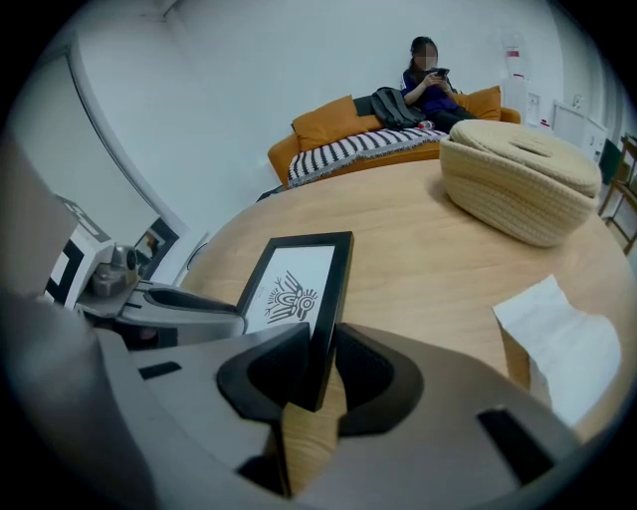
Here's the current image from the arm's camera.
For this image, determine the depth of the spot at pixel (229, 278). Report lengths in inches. Looks like 9.6 inches.
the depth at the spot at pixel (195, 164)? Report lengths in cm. Maybe 89.8 centimetres.
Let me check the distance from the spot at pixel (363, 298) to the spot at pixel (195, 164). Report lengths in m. I get 1.503 metres.
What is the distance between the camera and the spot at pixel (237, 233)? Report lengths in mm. 347 millimetres.
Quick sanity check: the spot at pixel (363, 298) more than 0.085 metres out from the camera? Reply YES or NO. YES
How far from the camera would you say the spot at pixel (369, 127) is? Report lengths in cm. The spot at pixel (369, 127) sits about 89.9 centimetres away.
